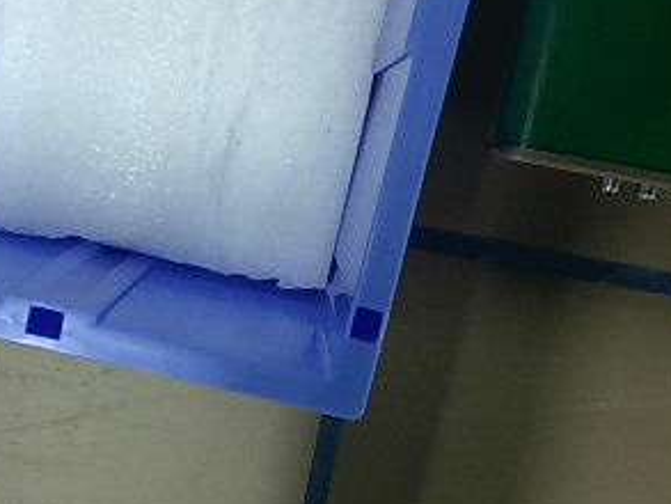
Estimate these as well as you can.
the surface at (145, 500) distance from the surface at (532, 502) (inches): 6.8
measured depth of the surface at (415, 415) (inches): 18.3
farther one between the surface at (532, 502) and the surface at (30, 292): surface at (532, 502)
camera-to-surface at (46, 5) distance (inches): 15.9
